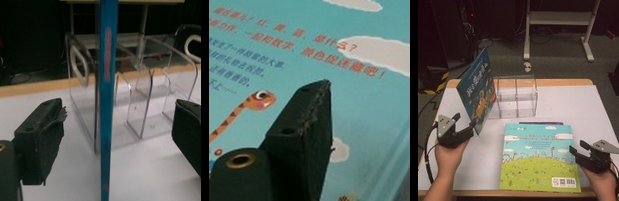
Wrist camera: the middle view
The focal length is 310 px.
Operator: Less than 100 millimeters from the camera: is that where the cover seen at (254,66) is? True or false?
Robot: false
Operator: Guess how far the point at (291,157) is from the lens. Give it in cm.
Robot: 7.8 centimeters
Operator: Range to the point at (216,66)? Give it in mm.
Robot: 215 millimeters
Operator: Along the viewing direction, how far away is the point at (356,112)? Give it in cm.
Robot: 15.9 centimeters
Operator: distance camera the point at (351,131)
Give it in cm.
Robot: 14.8 centimeters
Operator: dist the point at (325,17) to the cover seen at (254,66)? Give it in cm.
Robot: 5.9 centimeters
